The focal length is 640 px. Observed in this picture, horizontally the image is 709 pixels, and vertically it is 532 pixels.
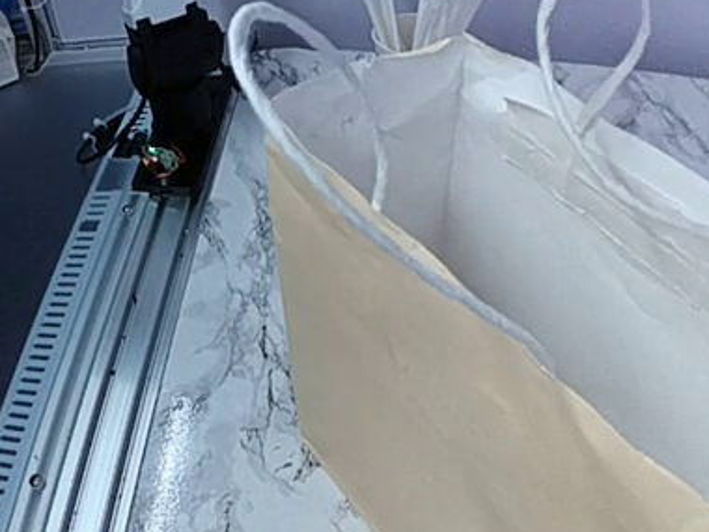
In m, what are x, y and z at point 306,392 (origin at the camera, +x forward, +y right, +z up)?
(0.354, -0.026, -0.071)

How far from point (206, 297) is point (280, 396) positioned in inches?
4.45

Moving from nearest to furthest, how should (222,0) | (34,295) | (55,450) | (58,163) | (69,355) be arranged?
1. (55,450)
2. (69,355)
3. (34,295)
4. (58,163)
5. (222,0)

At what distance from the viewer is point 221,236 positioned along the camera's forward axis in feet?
1.839

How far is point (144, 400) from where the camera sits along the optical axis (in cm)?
45.2

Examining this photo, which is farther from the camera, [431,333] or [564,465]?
[431,333]

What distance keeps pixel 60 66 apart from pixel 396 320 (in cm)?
73.6

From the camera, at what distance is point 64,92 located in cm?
72.1

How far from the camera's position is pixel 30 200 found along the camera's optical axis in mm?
594

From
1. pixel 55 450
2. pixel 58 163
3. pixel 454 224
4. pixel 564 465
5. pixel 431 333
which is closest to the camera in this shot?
pixel 564 465

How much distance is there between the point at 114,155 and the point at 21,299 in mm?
198

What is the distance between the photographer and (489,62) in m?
0.272

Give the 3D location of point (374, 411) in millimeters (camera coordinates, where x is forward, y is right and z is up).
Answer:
(279, 9, -64)

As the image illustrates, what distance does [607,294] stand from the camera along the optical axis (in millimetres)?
270

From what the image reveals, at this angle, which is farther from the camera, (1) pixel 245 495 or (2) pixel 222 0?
(2) pixel 222 0

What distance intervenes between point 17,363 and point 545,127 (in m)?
0.432

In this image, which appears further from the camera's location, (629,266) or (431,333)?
(629,266)

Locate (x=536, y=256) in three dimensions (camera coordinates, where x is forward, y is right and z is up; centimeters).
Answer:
(30.1, 8.7, 0.4)

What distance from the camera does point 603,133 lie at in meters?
0.240

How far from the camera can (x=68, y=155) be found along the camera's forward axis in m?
0.640

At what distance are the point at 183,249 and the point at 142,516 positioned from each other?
0.798 ft

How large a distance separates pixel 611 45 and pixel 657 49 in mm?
76

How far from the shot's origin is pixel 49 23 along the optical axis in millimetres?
772
